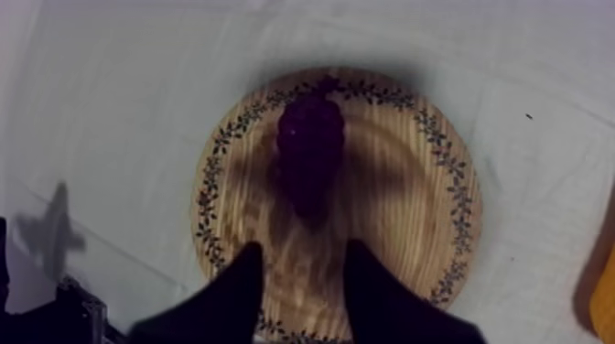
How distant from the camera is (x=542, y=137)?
1.054ft

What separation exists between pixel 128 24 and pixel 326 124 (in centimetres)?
32.9

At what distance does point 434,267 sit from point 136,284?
375 millimetres

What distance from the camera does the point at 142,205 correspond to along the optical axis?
1.354ft

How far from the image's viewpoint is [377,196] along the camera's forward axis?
354mm

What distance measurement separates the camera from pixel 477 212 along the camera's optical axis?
325 mm

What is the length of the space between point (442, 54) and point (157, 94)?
336 millimetres

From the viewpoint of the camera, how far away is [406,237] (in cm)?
34.8

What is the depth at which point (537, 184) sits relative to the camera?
323 millimetres

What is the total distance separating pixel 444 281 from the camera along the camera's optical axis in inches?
13.13

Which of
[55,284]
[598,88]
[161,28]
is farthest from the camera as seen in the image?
[55,284]

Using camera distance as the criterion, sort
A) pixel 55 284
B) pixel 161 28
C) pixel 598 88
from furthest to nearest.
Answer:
1. pixel 55 284
2. pixel 161 28
3. pixel 598 88

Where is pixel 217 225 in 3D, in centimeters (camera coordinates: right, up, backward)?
(-11.2, -5.8, -38.3)

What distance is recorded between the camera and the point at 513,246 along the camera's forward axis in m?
0.329

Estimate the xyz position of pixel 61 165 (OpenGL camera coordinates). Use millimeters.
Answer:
(-394, 13, -445)

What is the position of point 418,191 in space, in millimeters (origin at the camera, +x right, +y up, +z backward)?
(100, -18, -344)

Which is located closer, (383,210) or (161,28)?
(383,210)

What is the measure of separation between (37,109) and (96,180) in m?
0.206

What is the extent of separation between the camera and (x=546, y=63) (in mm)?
317

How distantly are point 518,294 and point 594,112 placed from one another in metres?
0.221

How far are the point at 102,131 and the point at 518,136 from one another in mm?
514

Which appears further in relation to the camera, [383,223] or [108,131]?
[108,131]

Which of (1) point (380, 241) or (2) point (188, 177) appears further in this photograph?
(2) point (188, 177)
